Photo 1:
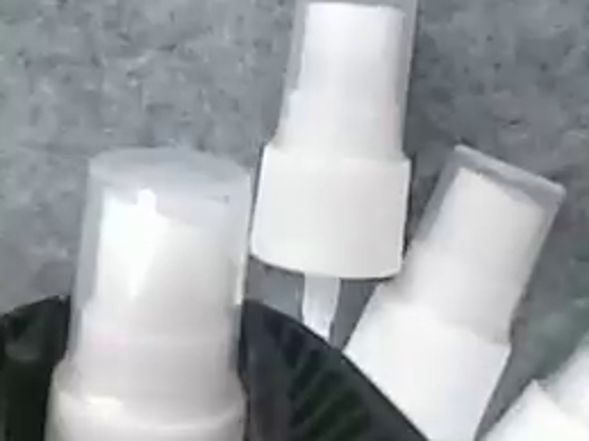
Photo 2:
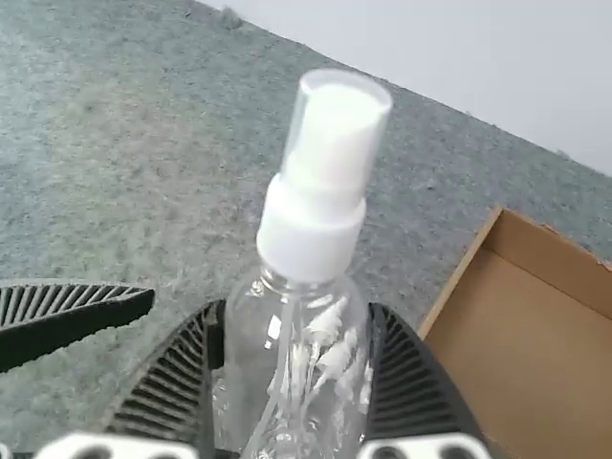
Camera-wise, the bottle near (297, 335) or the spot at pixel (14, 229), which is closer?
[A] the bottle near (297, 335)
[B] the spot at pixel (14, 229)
A

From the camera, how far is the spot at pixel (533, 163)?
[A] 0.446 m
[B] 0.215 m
A

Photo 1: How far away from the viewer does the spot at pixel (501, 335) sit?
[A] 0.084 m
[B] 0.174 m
B

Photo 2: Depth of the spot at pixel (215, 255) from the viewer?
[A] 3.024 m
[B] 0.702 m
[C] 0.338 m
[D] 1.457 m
C

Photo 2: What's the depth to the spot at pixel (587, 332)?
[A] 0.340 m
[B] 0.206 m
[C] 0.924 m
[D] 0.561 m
A

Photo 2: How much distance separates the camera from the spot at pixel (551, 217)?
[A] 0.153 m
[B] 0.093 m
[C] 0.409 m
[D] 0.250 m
C

